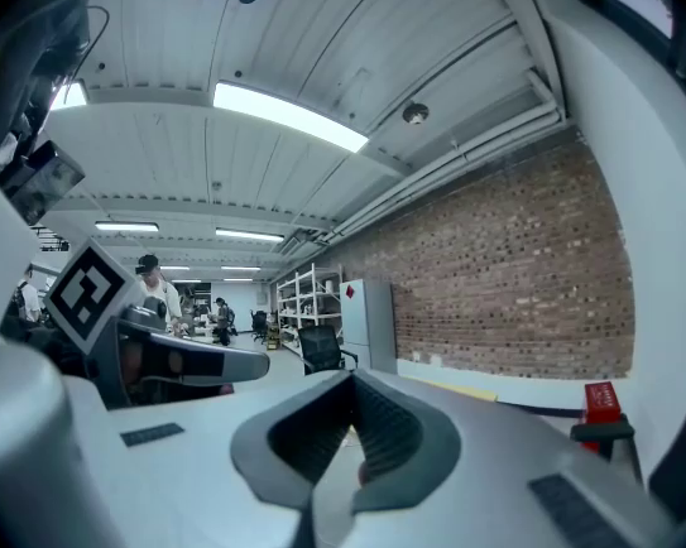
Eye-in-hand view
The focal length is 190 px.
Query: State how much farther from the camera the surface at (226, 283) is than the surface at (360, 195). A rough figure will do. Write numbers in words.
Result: two hundred forty-three centimetres
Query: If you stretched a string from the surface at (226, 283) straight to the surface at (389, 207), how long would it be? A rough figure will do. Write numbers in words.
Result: five hundred four centimetres
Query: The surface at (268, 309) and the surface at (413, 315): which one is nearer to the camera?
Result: the surface at (413, 315)
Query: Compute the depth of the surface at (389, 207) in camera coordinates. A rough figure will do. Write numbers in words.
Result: two hundred forty-three centimetres
